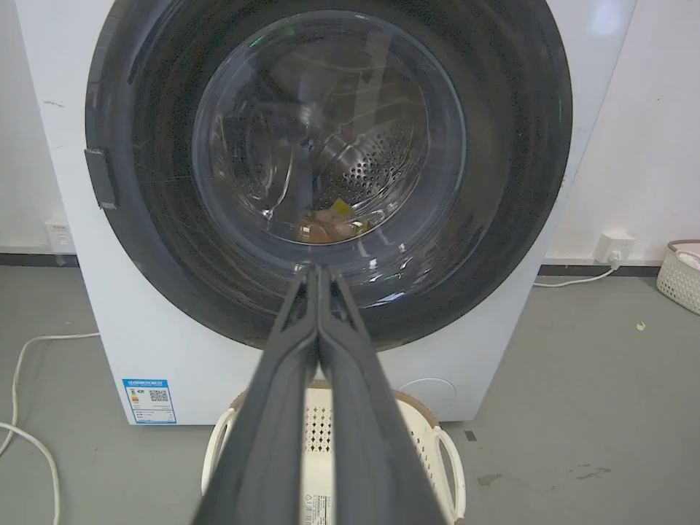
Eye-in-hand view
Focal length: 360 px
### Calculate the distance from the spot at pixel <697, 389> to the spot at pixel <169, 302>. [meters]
That's roughly 1.126 meters.

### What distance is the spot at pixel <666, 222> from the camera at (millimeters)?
1168 millimeters, roughly.

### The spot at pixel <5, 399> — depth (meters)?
Roughly 0.608 meters.

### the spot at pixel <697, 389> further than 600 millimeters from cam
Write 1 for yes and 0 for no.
1

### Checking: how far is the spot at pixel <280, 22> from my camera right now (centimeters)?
32.5 centimeters.

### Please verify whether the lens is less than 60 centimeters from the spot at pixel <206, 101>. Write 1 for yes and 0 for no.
1

